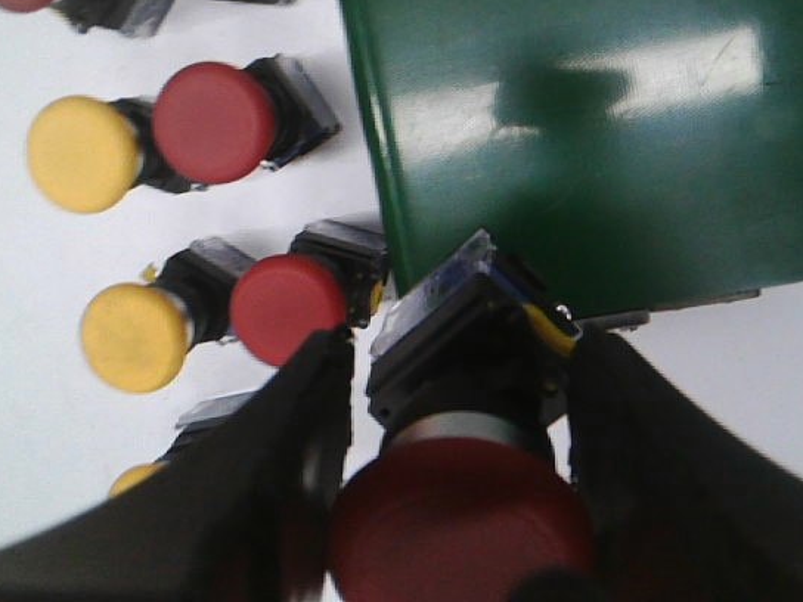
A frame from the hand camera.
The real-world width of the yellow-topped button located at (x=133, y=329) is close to 3.6 cm.
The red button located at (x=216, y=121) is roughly 3.9 cm across.
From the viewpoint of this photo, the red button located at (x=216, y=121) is 22.7 cm away.
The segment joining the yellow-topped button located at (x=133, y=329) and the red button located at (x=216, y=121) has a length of 7.7 cm.
